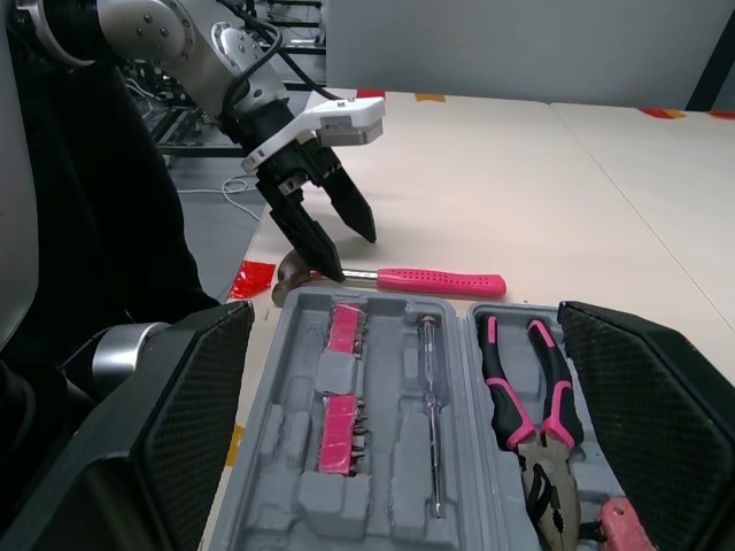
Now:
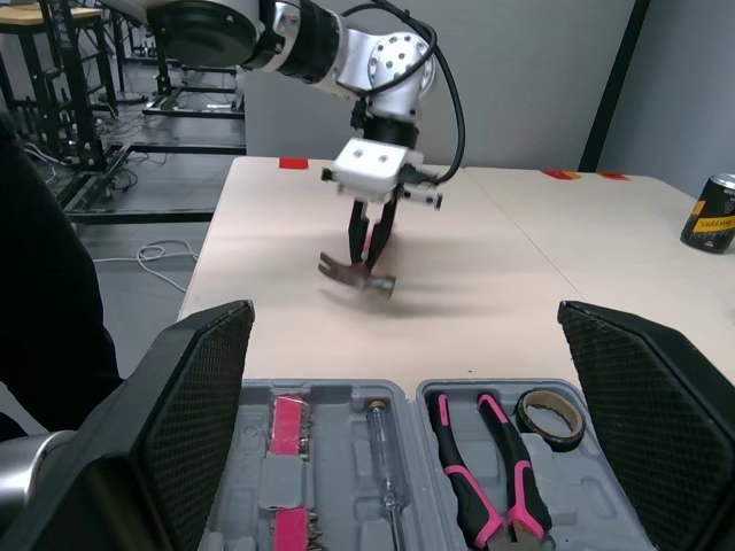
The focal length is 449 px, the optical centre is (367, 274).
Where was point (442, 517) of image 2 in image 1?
[477, 418]
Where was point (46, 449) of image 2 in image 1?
[148, 334]
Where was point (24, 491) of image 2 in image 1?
[132, 365]
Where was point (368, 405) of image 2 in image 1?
[420, 319]
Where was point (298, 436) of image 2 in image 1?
[353, 338]
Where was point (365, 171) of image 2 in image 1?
moved
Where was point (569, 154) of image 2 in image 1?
[676, 92]
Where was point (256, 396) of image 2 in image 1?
[319, 303]
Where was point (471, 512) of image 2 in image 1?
[506, 417]
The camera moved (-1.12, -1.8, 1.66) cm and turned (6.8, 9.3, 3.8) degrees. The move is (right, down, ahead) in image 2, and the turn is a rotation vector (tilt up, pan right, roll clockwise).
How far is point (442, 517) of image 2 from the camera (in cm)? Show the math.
In image 1: (477, 418)
Lens distortion: small
Without the rotation = (477, 418) rotated by (-6.8, -9.3, -3.8) degrees = (416, 469)
Parallax in y = 469 − 517 = -48 px
Pixels from centre = 469 − 274 = 195 px
Depth = (focal length × move down − pixels from centre × move ahead) ÷ parallax = (449 × (-1.8) − 195 × 1.66) ÷ (-48) = (-808.2 − 323.7) ÷ (-48) = -1131.9 ÷ (-48) = 23.6 cm
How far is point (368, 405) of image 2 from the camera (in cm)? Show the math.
In image 1: (420, 319)
Lens distortion: small
Without the rotation = (420, 319) rotated by (-6.8, -9.3, -3.8) degrees = (352, 372)
Parallax in y = 372 − 405 = -33 px
Pixels from centre = 372 − 274 = 98 px
Depth = (focal length × move down − pixels from centre × move ahead) ÷ parallax = (449 × (-1.8) − 98 × 1.66) ÷ (-33) = (-808.2 − 162.68) ÷ (-33) = -970.88 ÷ (-33) = 29.4 cm
